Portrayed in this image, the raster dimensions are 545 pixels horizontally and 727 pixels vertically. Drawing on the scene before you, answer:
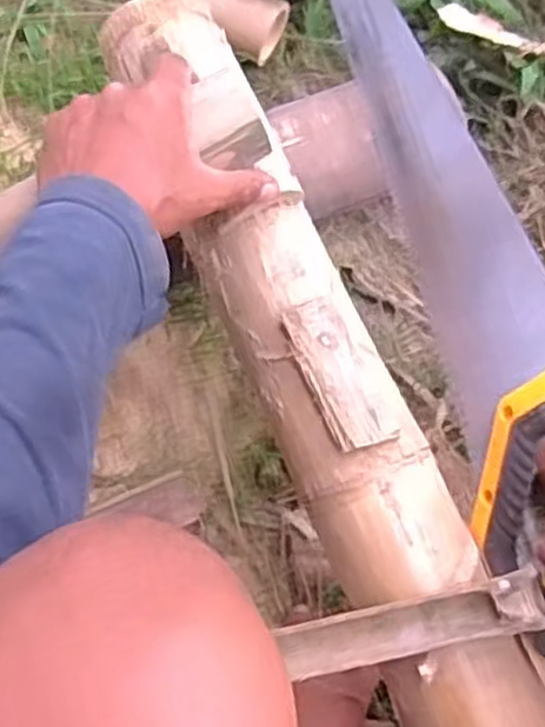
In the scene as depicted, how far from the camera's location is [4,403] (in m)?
0.352

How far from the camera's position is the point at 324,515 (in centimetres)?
54.8

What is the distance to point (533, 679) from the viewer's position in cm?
52.6

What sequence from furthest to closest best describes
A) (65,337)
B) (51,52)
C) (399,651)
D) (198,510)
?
(51,52) → (198,510) → (399,651) → (65,337)

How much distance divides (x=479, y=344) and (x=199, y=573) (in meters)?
0.359

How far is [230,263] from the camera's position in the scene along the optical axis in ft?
1.907

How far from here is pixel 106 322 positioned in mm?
428

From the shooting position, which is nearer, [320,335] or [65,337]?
[65,337]

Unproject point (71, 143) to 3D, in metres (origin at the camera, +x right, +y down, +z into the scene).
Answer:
(-0.115, -0.126, 0.477)

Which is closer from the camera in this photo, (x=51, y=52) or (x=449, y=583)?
(x=449, y=583)

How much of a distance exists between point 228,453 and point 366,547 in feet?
0.595

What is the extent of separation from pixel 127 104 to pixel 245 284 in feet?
0.486

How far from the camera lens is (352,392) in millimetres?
535

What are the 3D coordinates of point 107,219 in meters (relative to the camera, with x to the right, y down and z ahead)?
(-0.087, -0.076, 0.442)

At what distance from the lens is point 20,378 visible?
36.3cm

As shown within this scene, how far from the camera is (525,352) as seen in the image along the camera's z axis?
543 millimetres

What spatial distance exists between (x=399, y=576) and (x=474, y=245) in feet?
0.714

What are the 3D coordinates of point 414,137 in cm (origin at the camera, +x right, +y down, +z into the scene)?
(10.1, -16.2, 61.0)

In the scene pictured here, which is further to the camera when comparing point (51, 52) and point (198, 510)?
point (51, 52)

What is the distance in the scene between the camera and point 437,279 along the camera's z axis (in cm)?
59.1

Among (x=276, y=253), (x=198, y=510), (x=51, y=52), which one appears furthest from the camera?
(x=51, y=52)

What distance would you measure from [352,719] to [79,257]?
1.287 feet

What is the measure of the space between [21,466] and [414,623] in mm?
273
